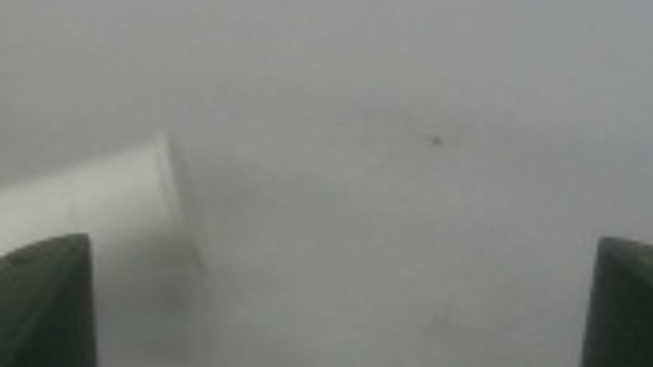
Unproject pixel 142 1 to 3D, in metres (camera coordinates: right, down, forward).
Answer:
(-0.050, -0.049, 0.217)

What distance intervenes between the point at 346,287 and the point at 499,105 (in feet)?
0.194

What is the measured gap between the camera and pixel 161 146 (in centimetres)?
14.6

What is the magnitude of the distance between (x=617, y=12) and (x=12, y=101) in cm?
15.2

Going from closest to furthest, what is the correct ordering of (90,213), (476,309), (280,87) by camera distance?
1. (90,213)
2. (476,309)
3. (280,87)

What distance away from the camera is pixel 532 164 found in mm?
184

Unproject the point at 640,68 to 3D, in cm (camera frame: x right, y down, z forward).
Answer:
(7.4, -2.7, 19.8)

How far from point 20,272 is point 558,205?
12.3 centimetres

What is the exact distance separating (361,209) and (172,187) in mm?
53

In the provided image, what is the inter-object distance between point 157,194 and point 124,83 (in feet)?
0.239

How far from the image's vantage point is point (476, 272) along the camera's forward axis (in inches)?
6.69

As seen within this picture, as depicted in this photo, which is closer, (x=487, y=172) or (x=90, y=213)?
(x=90, y=213)

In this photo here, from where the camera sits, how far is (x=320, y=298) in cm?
16.7

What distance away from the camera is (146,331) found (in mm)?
164

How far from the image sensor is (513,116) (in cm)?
19.2

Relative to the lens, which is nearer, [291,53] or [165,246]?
[165,246]

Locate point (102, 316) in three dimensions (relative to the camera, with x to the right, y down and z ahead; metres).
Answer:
(-0.048, 0.028, 0.166)

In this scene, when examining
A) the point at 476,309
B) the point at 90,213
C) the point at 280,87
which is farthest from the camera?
the point at 280,87

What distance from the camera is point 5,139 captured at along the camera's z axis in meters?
0.193

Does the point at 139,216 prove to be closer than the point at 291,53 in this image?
Yes

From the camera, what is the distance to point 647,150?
7.30 inches

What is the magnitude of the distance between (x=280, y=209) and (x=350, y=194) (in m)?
0.016

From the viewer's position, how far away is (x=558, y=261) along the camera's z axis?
0.560 ft
